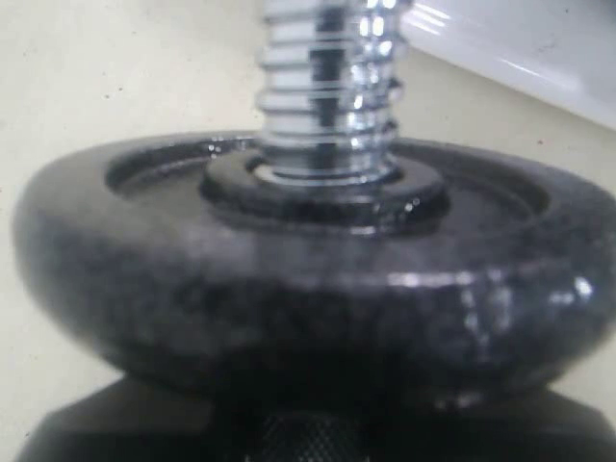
viewer distance to point 63,396 (centimeters) = 19.0
closer: point 597,372 or point 33,163 = point 597,372
point 52,93 depth estimate (centimeters) = 20.3
spatial distance point 112,124 to point 63,396 (centimeters) = 11.1
point 226,94 distance from viewpoint (centimeters) = 19.5
point 597,372 to point 33,163 straight line (centimeters) = 23.4
3D dist point 89,64 to point 226,94 (centimeters) = 6.2
point 89,64 depth value (centimeters) = 20.2
